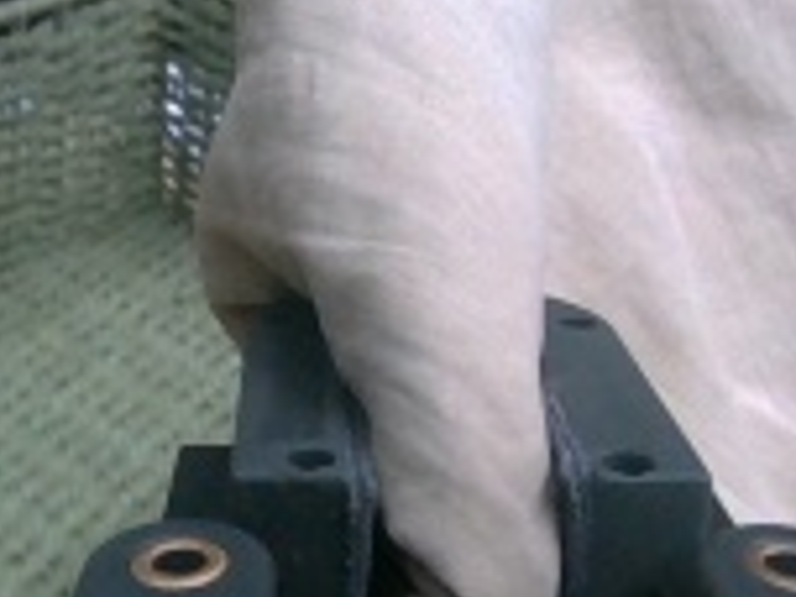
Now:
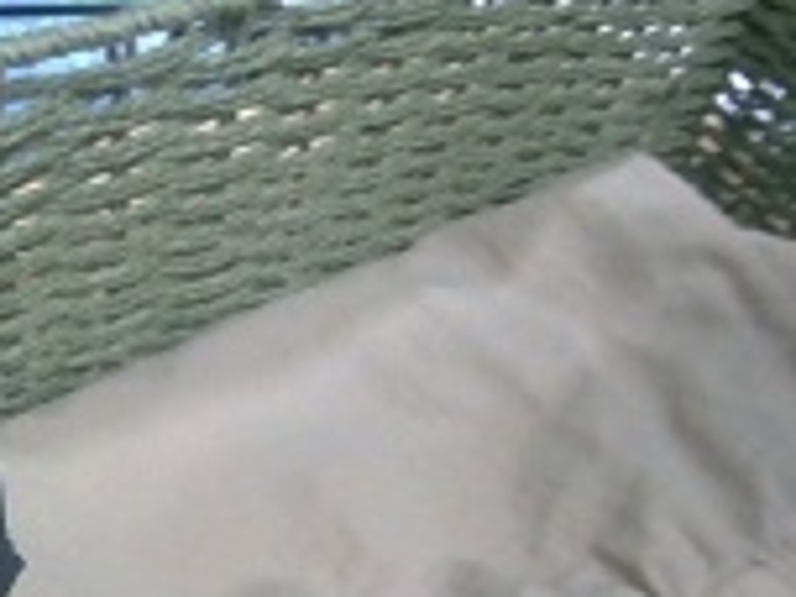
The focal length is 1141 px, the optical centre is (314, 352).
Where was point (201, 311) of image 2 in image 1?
out of view
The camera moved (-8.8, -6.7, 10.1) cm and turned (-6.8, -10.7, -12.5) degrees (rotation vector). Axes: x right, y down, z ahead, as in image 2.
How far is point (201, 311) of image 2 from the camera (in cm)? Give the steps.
Match in image 1: out of view, so can't triangulate
Estimated depth ≈ 30.3 cm
